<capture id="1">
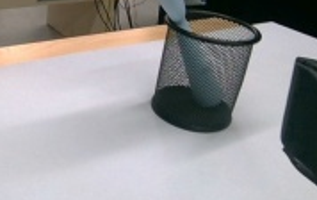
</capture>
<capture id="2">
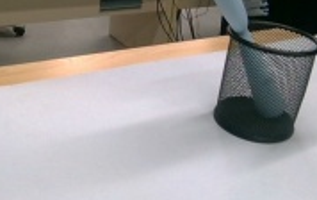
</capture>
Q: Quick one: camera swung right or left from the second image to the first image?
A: right
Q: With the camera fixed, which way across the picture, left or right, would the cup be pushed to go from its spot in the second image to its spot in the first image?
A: left
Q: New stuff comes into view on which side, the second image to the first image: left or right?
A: right
